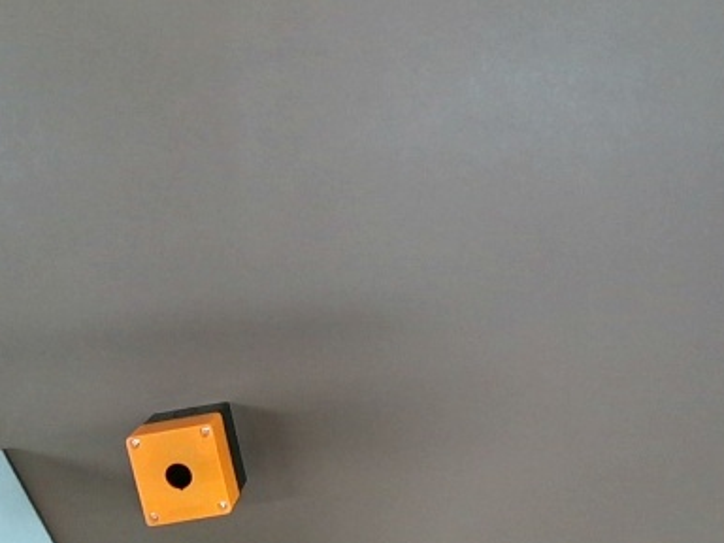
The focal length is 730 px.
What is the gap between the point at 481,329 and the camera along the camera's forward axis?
62.3 centimetres

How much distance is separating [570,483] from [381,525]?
17.3cm

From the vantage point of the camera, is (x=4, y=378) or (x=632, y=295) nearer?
(x=632, y=295)

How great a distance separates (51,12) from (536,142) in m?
0.411

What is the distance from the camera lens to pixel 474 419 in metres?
0.634

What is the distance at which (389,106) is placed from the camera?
0.606 meters

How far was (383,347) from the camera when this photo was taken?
63.1 cm

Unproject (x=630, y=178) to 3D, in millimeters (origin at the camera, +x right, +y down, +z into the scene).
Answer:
(224, -77, 600)

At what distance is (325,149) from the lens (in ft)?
2.013

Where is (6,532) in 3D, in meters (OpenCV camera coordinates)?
(-0.296, 0.218, 0.610)

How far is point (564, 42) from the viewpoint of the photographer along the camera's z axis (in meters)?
0.591

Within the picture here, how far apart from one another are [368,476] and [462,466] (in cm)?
8.5

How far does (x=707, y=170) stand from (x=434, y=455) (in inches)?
13.22

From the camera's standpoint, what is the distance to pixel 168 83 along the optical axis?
24.23 inches

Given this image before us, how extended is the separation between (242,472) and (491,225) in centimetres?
30.6

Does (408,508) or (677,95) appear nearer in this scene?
(677,95)

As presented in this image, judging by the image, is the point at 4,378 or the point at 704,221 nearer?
the point at 704,221

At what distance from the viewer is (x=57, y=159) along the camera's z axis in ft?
2.064

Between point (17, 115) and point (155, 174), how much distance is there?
0.124 meters

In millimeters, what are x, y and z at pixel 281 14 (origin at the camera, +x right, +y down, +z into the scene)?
(-64, -208, 603)

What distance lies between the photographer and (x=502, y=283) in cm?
61.8
